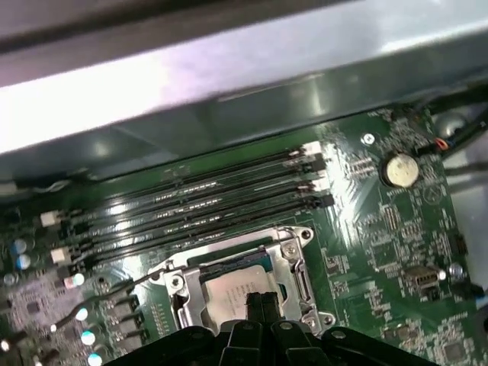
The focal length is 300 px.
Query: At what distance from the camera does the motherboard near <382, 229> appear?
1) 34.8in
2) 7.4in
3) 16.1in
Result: 2)
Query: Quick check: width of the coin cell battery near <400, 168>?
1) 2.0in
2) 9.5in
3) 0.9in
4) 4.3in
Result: 3)
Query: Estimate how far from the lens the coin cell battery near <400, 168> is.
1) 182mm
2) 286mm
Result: 1)
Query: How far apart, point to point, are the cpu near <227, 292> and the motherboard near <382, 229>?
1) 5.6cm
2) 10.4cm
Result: 2)
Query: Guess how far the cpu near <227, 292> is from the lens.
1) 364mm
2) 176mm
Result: 2)
